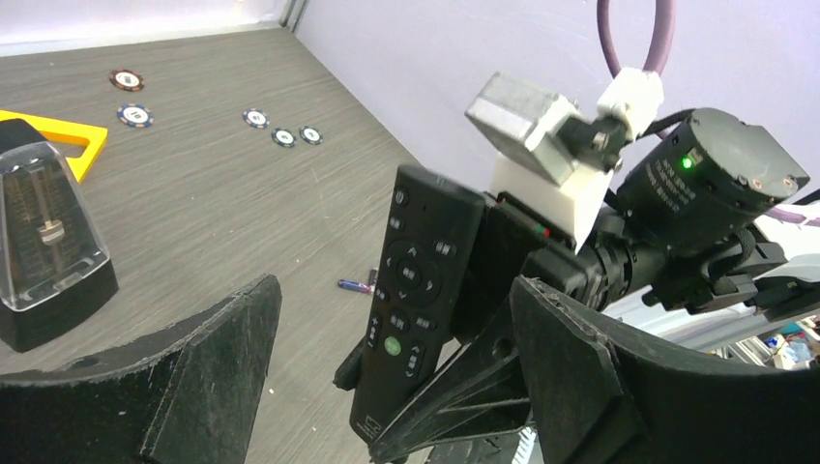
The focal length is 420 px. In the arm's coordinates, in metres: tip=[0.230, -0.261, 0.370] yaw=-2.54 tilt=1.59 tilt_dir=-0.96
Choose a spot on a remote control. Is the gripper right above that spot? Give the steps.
Remote control: at (416, 261)
Going straight down, the gripper lands: below the picture
Error right in the picture: about 0.011 m
Error up in the picture: about 0.019 m
Picture right, in the arm's axes = (cos(yaw), sin(yaw)) = (cos(-2.54), sin(-2.54)) = (-0.824, -0.566)
Picture up, in the arm's axes = (-sin(yaw), cos(yaw)) = (0.566, -0.824)
Move = error right * picture right + error up * picture up = 0.011 * (-0.824, -0.566) + 0.019 * (0.566, -0.824) = (0.002, -0.022) m
Target = tip + move = (0.230, -0.261) + (0.002, -0.022) = (0.232, -0.283) m
Distance to move = sqrt(0.002^2 + (-0.022)^2) = 0.022 m
Lined up (within 0.02 m)? 0.022 >= 0.02, so no
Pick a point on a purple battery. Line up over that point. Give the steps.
Purple battery: at (356, 285)
Going straight down, the gripper lands: below the picture
Error right in the picture: about 0.122 m
Error up in the picture: about 0.246 m
Picture right, in the arm's axes = (cos(yaw), sin(yaw)) = (cos(-2.54), sin(-2.54)) = (-0.824, -0.566)
Picture up, in the arm's axes = (-sin(yaw), cos(yaw)) = (0.566, -0.824)
Move = error right * picture right + error up * picture up = 0.122 * (-0.824, -0.566) + 0.246 * (0.566, -0.824) = (0.039, -0.272) m
Target = tip + move = (0.230, -0.261) + (0.039, -0.272) = (0.269, -0.533) m
Distance to move = sqrt(0.039^2 + (-0.272)^2) = 0.275 m
Lined up before the move (within 0.02 m)? 0.275 >= 0.02, so no
